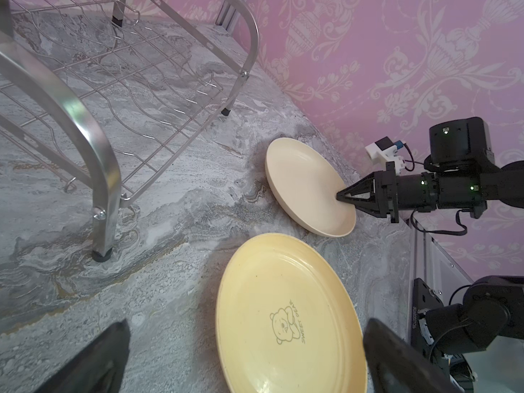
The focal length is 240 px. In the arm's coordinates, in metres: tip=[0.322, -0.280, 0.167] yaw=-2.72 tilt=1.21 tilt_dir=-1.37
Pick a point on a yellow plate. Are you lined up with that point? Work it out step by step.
Yellow plate: pixel (289, 326)
Going straight down, the gripper lands at: (148, 373)
Offset right in the image ≈ 0.147 m
Offset up in the image ≈ 0.047 m
Image right, in the arm's axes = (cos(yaw), sin(yaw)) = (cos(-2.72), sin(-2.72)) = (-0.912, -0.409)
Image up, in the arm's axes = (-sin(yaw), cos(yaw)) = (0.409, -0.912)
Move = offset right * image right + offset up * image up = 0.147 * (-0.912, -0.409) + 0.047 * (0.409, -0.912) = (-0.115, -0.103) m
New position = tip + move = (0.322, -0.280) + (-0.115, -0.103) = (0.207, -0.383) m
Length of the move = sqrt((-0.115)^2 + (-0.103)^2) = 0.154 m
Lined up (within 0.02 m)? 0.154 >= 0.02, so no
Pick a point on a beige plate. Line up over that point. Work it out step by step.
Beige plate: pixel (307, 184)
Going straight down, the gripper lands at: (148, 373)
Offset right in the image ≈ 0.223 m
Offset up in the image ≈ 0.282 m
Image right, in the arm's axes = (cos(yaw), sin(yaw)) = (cos(-2.72), sin(-2.72)) = (-0.912, -0.409)
Image up, in the arm's axes = (-sin(yaw), cos(yaw)) = (0.409, -0.912)
Move = offset right * image right + offset up * image up = 0.223 * (-0.912, -0.409) + 0.282 * (0.409, -0.912) = (-0.088, -0.348) m
New position = tip + move = (0.322, -0.280) + (-0.088, -0.348) = (0.234, -0.628) m
Length of the move = sqrt((-0.088)^2 + (-0.348)^2) = 0.359 m
Lined up already (within 0.02 m)? 0.359 >= 0.02, so no
